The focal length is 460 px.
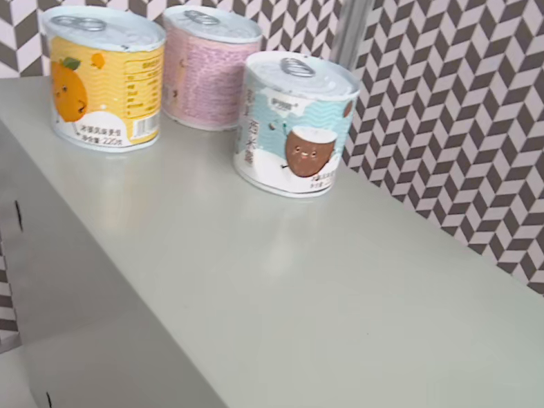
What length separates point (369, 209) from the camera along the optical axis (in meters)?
0.34

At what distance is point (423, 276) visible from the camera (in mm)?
280

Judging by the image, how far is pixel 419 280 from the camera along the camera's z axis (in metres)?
0.28

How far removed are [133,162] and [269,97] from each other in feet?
0.33

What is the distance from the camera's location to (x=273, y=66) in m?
0.33

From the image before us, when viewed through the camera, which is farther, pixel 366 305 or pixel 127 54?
pixel 127 54

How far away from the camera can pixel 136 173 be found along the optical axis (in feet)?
1.00

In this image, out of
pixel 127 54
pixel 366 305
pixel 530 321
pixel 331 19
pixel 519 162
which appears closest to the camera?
pixel 366 305

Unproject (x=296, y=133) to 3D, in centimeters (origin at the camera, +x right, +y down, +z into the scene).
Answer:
(1.5, -3.7, 29.4)

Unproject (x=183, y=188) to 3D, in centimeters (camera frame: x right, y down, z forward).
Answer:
(-5.7, -0.7, 30.4)

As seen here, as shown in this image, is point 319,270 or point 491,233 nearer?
point 319,270

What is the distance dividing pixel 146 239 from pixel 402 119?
0.59 metres

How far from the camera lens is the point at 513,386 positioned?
22.0 cm

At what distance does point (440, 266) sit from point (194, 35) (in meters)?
0.22

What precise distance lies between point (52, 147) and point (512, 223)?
0.62 meters

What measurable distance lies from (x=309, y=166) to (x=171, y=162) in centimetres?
9.6

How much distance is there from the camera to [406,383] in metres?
0.20

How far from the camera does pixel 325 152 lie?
30.6cm

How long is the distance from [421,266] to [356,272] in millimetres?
46

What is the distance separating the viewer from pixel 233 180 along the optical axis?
0.33m

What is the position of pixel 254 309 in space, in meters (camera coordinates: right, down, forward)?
(-0.008, 0.049, 0.221)

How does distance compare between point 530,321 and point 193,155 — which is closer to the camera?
point 530,321

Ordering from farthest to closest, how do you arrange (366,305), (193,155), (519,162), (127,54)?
1. (519,162)
2. (193,155)
3. (127,54)
4. (366,305)
